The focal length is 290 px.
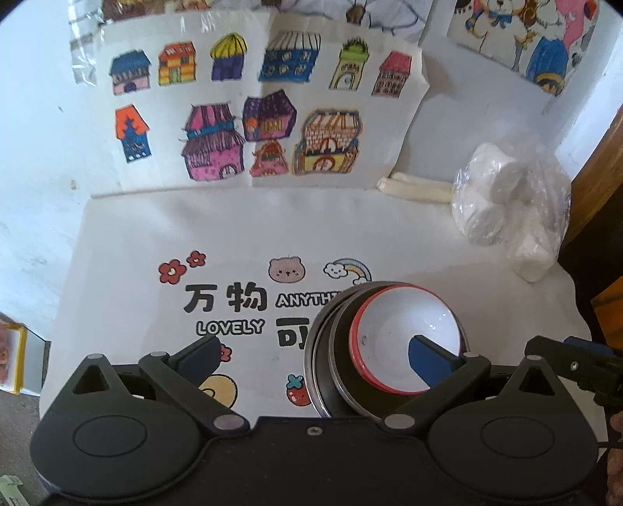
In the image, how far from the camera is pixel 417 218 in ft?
1.265

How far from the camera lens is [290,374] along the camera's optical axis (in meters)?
0.248

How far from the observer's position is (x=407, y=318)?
22.1cm

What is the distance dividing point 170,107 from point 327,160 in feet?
0.671

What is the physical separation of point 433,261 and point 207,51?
356mm

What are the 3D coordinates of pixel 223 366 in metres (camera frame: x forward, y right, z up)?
(0.242, -0.081, -0.089)

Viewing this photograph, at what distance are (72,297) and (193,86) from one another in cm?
26.6

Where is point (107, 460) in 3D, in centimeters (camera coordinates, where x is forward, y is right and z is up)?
(3.7, -4.1, -3.9)

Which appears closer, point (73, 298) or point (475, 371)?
point (475, 371)

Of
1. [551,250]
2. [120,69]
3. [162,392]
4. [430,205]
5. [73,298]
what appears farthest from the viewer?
[430,205]

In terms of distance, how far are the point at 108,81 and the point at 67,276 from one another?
8.95 inches

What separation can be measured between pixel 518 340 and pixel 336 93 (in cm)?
37.5

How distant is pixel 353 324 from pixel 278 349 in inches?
3.30

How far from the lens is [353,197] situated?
1.264ft

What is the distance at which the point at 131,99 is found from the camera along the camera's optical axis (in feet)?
0.742

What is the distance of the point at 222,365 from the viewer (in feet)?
0.793

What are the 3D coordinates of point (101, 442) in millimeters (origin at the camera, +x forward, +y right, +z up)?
(41, -46, -38)

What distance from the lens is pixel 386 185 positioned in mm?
384

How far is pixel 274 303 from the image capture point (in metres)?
0.284

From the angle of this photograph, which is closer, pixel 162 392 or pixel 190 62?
pixel 162 392

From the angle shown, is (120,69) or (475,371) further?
(120,69)

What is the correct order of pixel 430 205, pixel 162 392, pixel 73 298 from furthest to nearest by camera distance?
pixel 430 205
pixel 73 298
pixel 162 392

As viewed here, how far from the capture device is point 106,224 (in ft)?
0.976
